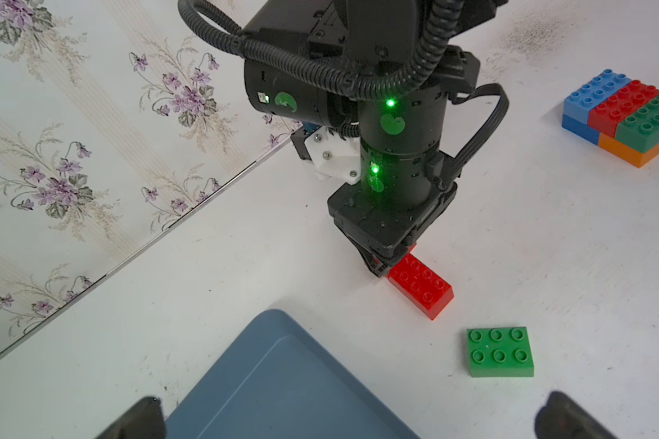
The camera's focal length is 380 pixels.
Trimming the picture strip by strip from its top, does the green brick located at [501, 356] survive longer than the joined block located at [636, 94]?
=> yes
Trimming the picture strip by strip from its top, does the green brick located at [501, 356] survive longer than the joined block located at [636, 94]?
=> yes
Between the joined block located at [636, 94] and the green brick located at [501, 356], which has the smaller pixel column number, counting from the image's left edge: the joined block located at [636, 94] or the green brick located at [501, 356]?
=> the green brick
In the picture, is moving to the green brick located at [501, 356] from the centre a move away from or towards the left edge?
=> away from
